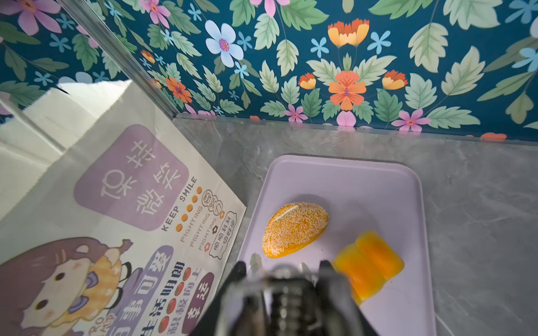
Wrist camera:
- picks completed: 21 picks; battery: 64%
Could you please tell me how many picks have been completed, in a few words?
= 21 picks completed
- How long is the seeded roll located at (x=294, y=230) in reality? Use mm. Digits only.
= 112
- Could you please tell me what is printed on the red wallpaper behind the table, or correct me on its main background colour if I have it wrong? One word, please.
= Blue
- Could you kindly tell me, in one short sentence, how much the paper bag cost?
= I can't tell the bag's price from the photo.
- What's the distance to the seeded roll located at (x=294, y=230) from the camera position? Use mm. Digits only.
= 272
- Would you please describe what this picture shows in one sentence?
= A gripper is held over a pale purple tray with a seeded bread roll and a yellow-orange item on it, next to a paper bag with cartoon artwork on a grey surface, in front of a floral backdrop.
